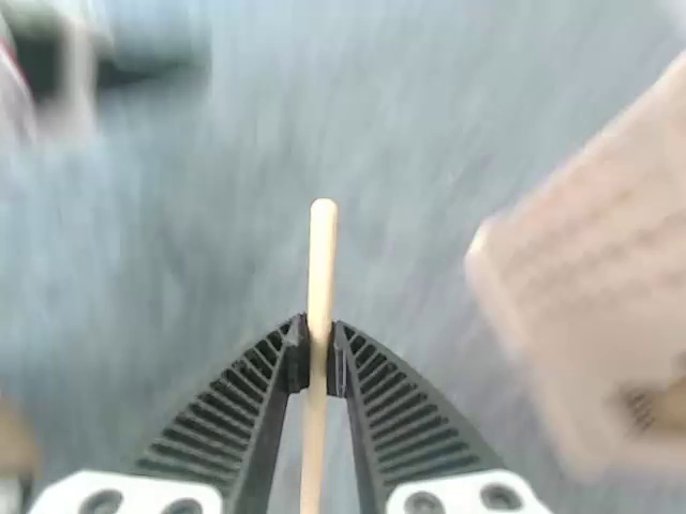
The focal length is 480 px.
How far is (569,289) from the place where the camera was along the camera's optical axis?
0.215 meters

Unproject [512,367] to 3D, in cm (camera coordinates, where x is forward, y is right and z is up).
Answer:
(27.5, 9.0, -6.2)

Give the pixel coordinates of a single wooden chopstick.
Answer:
(323, 246)

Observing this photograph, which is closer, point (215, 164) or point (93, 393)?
point (93, 393)

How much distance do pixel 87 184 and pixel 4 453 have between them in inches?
5.47

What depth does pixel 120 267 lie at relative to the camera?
0.843 feet

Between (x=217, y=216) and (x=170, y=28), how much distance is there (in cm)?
12.3

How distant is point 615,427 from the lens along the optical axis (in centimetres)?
22.3

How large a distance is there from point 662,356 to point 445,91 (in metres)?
0.204

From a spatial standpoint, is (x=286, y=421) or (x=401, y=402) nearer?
(x=401, y=402)

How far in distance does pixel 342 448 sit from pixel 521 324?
11.6cm

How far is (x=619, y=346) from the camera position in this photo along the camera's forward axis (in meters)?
0.202

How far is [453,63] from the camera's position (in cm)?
32.1

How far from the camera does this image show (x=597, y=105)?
33.3 centimetres

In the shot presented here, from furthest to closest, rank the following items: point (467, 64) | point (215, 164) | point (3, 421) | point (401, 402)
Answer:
point (467, 64) → point (215, 164) → point (3, 421) → point (401, 402)

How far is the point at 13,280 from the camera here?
0.246 m

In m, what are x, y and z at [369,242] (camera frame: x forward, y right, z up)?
(0.282, 0.008, 0.009)

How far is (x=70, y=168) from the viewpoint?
10.43 inches
